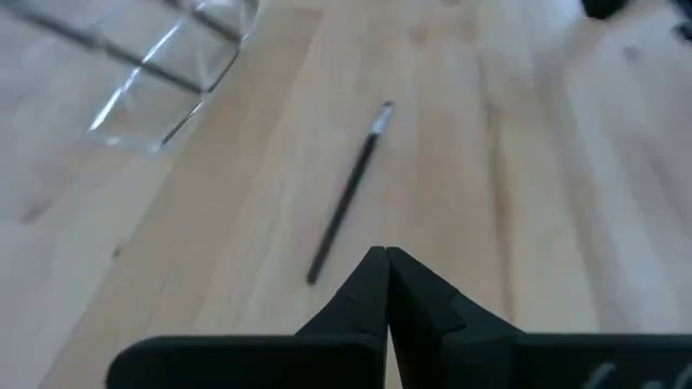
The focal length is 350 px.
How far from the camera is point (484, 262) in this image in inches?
7.29

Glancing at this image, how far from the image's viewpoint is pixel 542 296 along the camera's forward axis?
17.7 cm

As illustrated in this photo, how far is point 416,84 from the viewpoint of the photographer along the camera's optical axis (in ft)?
0.88

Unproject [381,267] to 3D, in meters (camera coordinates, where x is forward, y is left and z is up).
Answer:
(0.088, -0.008, -0.017)

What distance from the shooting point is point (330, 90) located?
253 millimetres

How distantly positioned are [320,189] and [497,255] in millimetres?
104

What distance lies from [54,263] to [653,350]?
21.1 cm

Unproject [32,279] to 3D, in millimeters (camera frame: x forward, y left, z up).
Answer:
(157, 143, -37)

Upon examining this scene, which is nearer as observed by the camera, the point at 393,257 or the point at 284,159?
the point at 393,257

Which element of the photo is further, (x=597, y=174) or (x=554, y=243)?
(x=597, y=174)

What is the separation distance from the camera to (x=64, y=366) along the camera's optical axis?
139 millimetres

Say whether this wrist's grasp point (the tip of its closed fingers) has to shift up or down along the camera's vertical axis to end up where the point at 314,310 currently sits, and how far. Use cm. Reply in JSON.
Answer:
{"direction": "down", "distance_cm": 3.3}

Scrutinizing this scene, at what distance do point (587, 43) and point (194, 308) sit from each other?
40.2 centimetres

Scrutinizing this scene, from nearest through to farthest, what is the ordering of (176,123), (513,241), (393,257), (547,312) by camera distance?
(393,257) < (547,312) < (513,241) < (176,123)

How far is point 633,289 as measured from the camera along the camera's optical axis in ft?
0.61

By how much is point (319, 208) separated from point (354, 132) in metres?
0.06

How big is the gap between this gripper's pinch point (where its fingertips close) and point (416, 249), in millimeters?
81

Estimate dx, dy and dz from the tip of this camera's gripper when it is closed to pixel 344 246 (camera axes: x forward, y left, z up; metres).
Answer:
(0.073, 0.012, -0.006)

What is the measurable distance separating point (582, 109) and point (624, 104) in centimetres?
4.3

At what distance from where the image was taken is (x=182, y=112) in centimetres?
22.5

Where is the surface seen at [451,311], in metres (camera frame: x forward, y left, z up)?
(0.065, -0.019, -0.021)

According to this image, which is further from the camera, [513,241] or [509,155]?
[509,155]

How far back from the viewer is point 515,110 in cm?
26.2

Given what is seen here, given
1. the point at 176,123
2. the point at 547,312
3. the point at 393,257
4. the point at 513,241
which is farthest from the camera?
the point at 176,123

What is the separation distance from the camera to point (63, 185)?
0.19m

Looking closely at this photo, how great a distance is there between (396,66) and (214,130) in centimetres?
15.0

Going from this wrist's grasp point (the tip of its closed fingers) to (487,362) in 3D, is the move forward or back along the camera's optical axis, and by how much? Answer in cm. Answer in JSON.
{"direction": "back", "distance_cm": 6.8}
